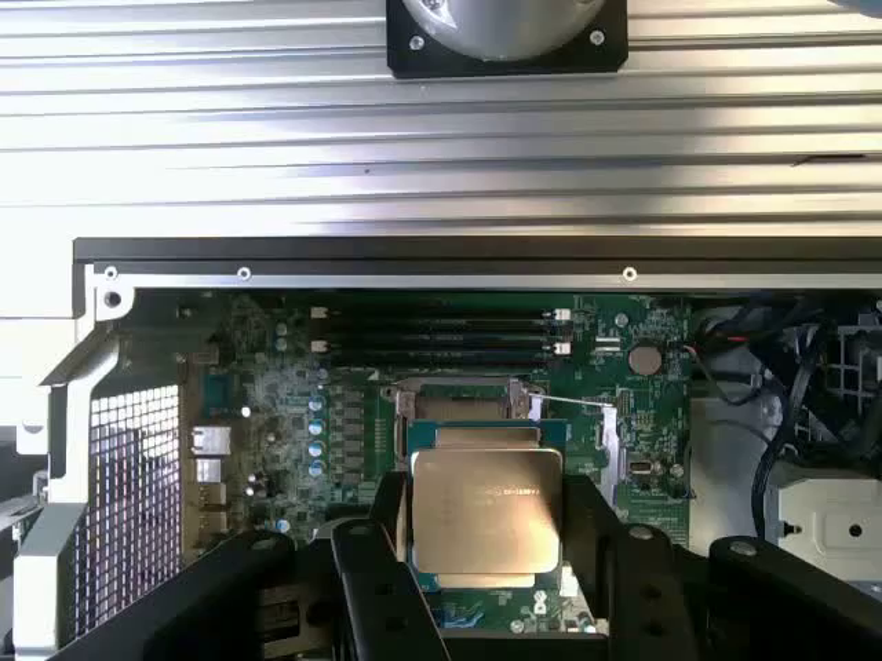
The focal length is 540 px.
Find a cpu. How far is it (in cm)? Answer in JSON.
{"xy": [487, 512], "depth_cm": 13.7}
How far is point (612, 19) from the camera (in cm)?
35.3
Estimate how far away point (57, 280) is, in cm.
19.3
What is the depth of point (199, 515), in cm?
33.0
